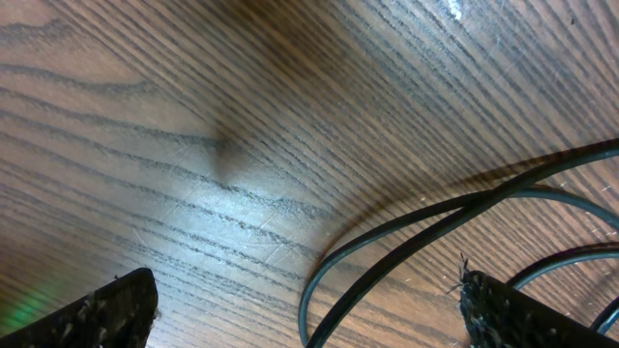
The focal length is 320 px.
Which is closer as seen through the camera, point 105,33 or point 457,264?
point 105,33

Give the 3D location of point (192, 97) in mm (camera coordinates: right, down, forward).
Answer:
(-42, -28, 111)

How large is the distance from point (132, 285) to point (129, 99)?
0.065m

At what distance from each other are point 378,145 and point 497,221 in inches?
2.41

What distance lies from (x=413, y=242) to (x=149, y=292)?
0.099 metres

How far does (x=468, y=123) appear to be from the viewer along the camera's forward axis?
0.367ft

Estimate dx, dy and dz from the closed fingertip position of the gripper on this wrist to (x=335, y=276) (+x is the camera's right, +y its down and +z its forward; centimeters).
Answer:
(1.2, 1.2, 4.7)

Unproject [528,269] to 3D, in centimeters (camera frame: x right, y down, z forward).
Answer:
(9.6, 4.2, 13.7)

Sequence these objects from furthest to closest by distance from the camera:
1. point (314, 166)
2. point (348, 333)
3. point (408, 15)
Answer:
1. point (348, 333)
2. point (314, 166)
3. point (408, 15)

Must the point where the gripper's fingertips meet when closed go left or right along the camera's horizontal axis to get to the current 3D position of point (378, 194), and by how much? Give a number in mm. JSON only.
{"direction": "right", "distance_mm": 28}

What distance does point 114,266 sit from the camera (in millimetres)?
143

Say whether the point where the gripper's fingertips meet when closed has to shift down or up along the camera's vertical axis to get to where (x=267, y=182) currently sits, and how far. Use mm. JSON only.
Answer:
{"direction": "up", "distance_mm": 31}

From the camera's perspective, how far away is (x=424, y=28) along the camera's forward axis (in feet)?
0.327

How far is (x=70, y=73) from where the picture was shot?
108 millimetres

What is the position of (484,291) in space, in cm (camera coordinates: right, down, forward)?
(4.6, 3.1, 8.3)

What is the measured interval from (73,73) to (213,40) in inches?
2.04

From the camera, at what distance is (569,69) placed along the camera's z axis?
0.340 ft

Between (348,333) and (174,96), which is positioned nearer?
(174,96)

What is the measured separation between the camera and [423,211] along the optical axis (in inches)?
4.97

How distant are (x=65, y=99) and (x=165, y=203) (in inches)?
2.02

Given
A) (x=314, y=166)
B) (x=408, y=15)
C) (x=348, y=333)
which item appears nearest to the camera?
(x=408, y=15)

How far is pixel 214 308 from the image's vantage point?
0.152m

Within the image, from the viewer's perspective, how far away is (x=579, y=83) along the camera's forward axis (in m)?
0.106

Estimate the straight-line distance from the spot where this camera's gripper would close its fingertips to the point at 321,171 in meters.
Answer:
0.044

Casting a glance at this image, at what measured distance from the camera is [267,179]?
123 millimetres

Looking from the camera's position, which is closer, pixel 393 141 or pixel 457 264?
pixel 393 141

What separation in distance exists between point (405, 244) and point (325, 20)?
92 mm
